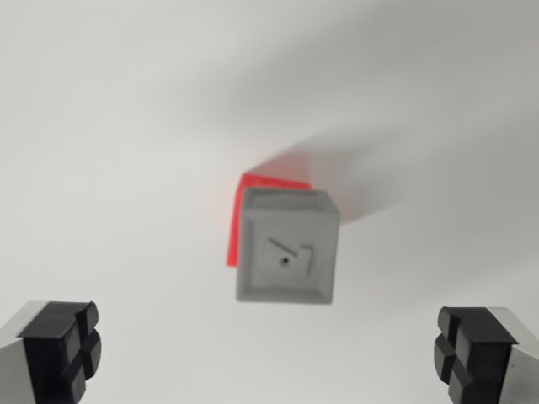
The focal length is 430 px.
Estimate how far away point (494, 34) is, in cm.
29.6
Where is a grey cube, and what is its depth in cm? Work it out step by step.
Pixel: (286, 246)
Edge pixels: (240, 243), (336, 248)
Size in the image = sqrt((336 - 240)^2 + (248 - 243)^2) = 96 px
Physical size: about 5.1 cm
Depth = focal length * physical size / size in the image = 430 * 5.1 / 96 = 22.8 cm
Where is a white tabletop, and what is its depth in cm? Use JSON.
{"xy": [109, 126], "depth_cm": 31.6}
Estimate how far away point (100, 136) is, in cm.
31.8
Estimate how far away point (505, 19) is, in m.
0.293
